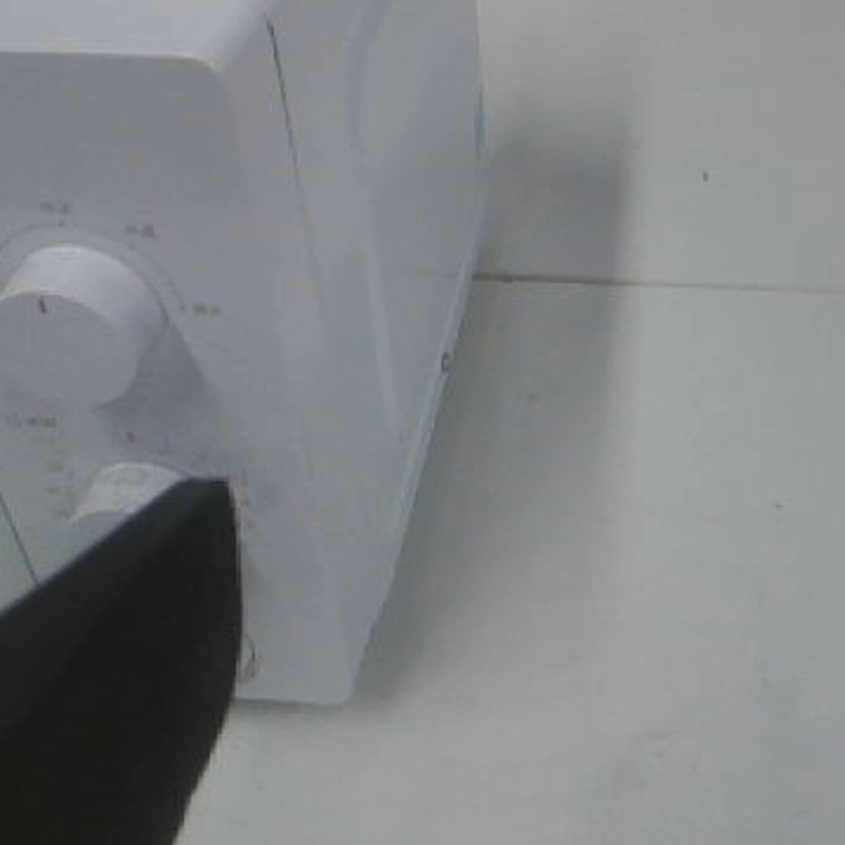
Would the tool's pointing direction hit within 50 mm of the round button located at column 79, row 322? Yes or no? No.
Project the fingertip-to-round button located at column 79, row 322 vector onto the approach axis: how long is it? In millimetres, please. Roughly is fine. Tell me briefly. Around 156 mm to go.
